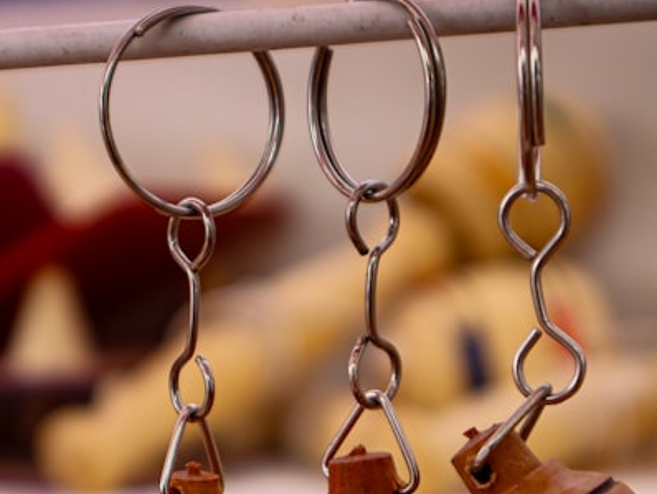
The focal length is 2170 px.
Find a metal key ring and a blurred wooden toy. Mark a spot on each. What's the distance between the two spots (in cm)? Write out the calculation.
Metal key ring: at (116, 151), depth ≈ 26.1 cm
Blurred wooden toy: at (322, 304), depth ≈ 51.5 cm
Gap in the image plane ≈ 3.6 cm
Depth gap = 51.5 - 26.1 = 25.4 cm
Total distance = sqrt(gap in the image plane^2 + depth gap^2) = sqrt(3.6^2 + 25.4^2) = 25.7 cm
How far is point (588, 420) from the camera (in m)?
0.47
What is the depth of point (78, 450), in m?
0.50
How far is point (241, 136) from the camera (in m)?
0.59
